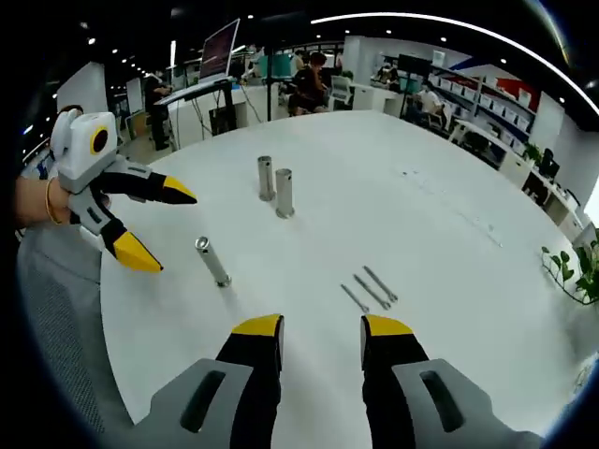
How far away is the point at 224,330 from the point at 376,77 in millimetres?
5144

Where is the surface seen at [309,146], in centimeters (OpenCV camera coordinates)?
(-0.6, -19.5, 44.3)

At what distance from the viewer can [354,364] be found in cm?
13.9

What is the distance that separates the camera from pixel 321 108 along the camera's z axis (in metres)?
2.005

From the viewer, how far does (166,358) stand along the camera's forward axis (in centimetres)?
11.9

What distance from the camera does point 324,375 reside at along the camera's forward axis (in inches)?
5.20

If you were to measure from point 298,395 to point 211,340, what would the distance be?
91mm

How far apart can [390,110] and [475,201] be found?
3.730 meters

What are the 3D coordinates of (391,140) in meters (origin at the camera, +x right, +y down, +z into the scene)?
(0.245, -0.271, 0.535)

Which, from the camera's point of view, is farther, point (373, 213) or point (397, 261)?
point (373, 213)

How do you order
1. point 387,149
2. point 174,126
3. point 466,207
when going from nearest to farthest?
point 466,207
point 387,149
point 174,126

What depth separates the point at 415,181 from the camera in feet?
1.188

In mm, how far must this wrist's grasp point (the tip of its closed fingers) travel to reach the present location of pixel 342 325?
54

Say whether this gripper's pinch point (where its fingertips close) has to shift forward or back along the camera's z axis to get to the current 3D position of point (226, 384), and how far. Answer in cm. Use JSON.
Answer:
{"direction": "back", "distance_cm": 7.9}

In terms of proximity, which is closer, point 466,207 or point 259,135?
point 466,207

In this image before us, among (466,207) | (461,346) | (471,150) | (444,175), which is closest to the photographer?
(461,346)

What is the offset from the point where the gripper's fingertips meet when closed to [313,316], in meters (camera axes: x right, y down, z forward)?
(-0.003, 0.020, 0.046)

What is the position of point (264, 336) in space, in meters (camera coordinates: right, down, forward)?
(-0.023, 0.051, 0.082)

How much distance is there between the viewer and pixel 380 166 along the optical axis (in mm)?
391

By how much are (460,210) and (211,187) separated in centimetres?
46.7

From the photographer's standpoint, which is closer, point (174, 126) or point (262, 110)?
point (174, 126)

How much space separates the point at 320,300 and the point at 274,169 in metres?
0.259

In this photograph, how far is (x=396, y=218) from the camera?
275mm

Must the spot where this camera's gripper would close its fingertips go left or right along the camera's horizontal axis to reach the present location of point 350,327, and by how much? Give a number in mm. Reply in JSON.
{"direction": "right", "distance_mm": 31}

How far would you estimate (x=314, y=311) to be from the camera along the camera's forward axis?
0.175 m

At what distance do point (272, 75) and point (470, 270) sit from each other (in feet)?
6.367

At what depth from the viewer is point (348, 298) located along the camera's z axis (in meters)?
0.186
